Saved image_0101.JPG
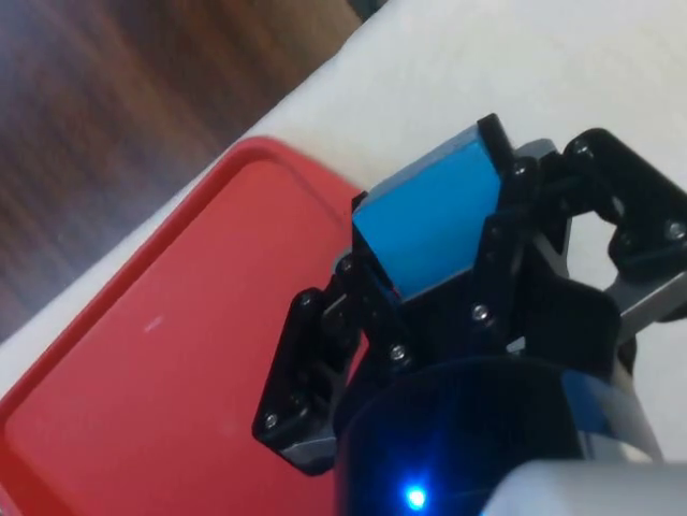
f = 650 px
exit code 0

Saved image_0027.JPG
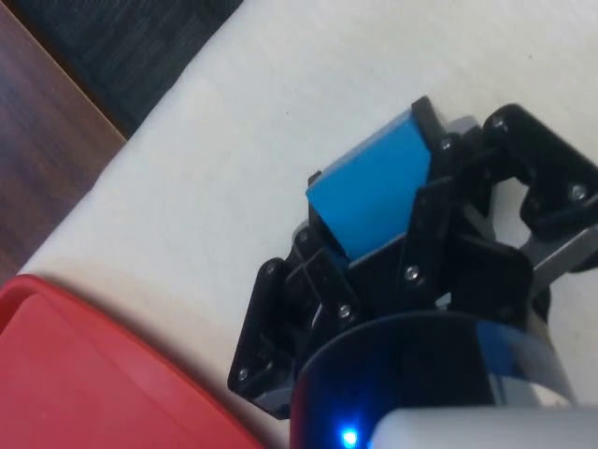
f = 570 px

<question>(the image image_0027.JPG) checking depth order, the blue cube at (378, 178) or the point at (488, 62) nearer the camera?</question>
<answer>the blue cube at (378, 178)</answer>
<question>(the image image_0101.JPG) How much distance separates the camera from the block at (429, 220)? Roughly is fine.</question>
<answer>20 cm</answer>
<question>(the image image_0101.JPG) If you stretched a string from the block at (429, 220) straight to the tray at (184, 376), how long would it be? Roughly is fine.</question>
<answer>29 cm</answer>
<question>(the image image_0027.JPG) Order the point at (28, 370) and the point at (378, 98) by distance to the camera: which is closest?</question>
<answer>the point at (378, 98)</answer>
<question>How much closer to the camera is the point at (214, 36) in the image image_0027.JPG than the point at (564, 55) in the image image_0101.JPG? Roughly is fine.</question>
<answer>6 cm</answer>
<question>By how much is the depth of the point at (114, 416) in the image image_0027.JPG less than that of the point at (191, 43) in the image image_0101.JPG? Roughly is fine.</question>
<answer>7 cm</answer>
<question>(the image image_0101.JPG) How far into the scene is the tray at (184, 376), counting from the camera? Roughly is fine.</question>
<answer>44 cm</answer>
